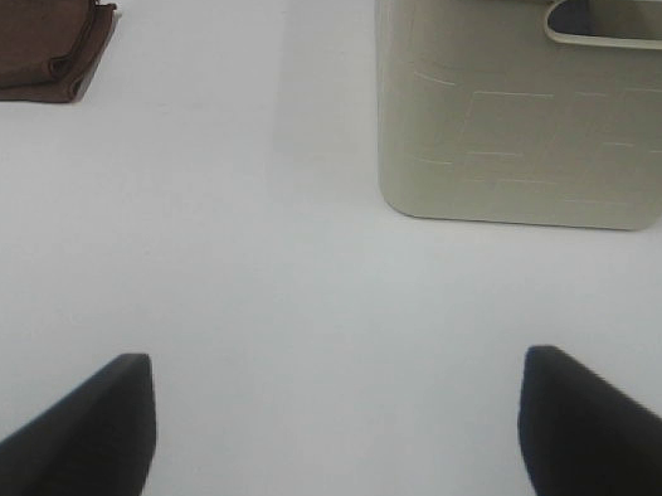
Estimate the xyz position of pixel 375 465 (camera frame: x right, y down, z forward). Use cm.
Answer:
(2.5, 12.1, 35.7)

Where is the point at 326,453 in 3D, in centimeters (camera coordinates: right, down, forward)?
(-0.2, 11.6, 36.0)

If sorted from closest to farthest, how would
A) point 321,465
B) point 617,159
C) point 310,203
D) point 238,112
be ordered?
point 321,465
point 617,159
point 310,203
point 238,112

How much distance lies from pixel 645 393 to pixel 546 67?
0.683ft

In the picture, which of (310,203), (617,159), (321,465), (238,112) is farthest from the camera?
(238,112)

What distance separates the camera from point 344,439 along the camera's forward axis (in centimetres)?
36.5

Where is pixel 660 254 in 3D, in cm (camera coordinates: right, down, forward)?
(23.9, 0.5, 46.1)

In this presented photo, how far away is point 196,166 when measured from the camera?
492mm

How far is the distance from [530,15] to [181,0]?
1.375 feet

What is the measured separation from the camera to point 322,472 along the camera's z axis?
13.92 inches

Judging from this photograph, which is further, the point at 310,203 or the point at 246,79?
the point at 246,79

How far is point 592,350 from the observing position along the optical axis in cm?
40.9

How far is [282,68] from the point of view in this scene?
57.3 centimetres

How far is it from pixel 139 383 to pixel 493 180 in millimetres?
357

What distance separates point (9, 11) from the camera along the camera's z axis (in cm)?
57.8

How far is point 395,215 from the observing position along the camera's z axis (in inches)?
18.52

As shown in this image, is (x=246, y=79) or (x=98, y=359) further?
(x=246, y=79)

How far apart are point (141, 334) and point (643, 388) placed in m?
0.314

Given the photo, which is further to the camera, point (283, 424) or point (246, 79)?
point (246, 79)

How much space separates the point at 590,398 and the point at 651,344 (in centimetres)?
36.3

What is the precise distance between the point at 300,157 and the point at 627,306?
0.861ft

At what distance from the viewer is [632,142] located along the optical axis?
0.395 m

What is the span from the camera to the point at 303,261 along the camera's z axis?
440mm
